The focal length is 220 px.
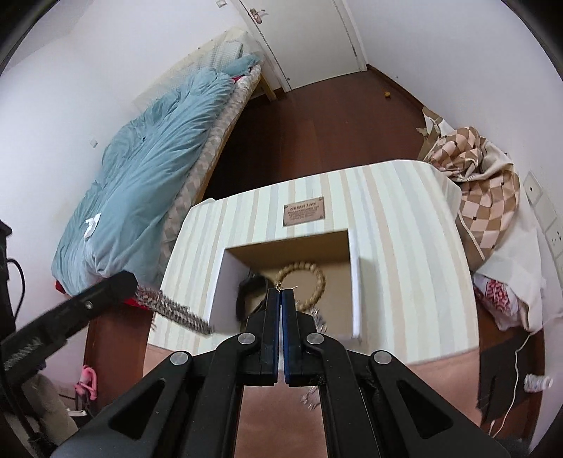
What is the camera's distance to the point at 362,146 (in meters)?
1.046

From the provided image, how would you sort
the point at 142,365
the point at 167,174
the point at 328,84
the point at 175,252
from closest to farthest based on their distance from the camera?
the point at 175,252 → the point at 167,174 → the point at 142,365 → the point at 328,84

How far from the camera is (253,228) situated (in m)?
0.404

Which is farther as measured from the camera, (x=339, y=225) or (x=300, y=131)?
(x=300, y=131)

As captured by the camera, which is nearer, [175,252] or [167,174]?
[175,252]

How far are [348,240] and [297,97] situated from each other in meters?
2.018

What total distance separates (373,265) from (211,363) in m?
0.258

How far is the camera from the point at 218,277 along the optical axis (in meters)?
0.281

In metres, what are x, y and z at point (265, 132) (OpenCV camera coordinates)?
(-0.114, -0.829, 1.554)

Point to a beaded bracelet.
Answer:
[320, 277]

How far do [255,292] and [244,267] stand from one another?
43 mm

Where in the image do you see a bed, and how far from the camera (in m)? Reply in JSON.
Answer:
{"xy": [140, 169], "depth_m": 0.556}

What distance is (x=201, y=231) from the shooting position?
1.538 feet

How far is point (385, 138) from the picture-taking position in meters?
1.012

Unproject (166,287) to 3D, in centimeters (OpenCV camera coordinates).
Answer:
(-25.1, 10.6, 42.6)

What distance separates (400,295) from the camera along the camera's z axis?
9.35 inches

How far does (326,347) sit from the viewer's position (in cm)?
7.4

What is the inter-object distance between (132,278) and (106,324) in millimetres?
1846

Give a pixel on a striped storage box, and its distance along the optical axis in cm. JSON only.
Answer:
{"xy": [397, 232], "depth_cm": 28.1}

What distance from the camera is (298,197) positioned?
0.394 metres
